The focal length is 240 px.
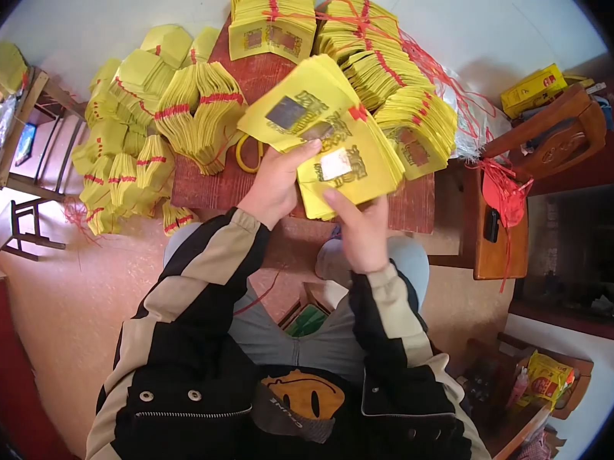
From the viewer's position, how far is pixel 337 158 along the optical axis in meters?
0.308

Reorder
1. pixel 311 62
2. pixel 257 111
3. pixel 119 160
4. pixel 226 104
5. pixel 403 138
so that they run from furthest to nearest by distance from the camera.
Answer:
1. pixel 119 160
2. pixel 403 138
3. pixel 226 104
4. pixel 257 111
5. pixel 311 62

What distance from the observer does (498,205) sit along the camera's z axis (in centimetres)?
60.5

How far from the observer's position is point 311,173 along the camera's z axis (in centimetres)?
32.9

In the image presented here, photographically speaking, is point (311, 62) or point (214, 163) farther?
point (214, 163)

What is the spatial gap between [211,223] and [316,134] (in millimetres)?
194

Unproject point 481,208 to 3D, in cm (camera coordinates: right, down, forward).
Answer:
(58.2, -7.1, 62.0)

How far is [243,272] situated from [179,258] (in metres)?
0.096

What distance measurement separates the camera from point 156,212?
0.849 m

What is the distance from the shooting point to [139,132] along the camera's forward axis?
2.482 ft

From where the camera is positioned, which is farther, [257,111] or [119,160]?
[119,160]

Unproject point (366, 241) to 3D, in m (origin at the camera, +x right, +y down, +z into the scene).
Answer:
(0.078, 0.015, 0.303)

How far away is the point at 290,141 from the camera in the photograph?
12.53 inches

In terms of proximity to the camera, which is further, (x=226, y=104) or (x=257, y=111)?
(x=226, y=104)

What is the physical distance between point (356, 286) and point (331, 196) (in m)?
0.140

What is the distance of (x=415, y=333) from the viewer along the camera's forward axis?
12.04 inches

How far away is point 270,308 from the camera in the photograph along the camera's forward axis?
910 mm

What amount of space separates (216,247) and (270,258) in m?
0.611

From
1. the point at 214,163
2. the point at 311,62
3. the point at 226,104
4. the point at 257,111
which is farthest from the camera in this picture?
the point at 214,163

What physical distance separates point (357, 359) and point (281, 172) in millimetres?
382

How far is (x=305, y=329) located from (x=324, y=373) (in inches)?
7.89

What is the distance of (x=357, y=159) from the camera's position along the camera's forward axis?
288 mm

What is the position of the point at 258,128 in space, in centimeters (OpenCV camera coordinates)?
(-6.1, -13.2, 28.0)
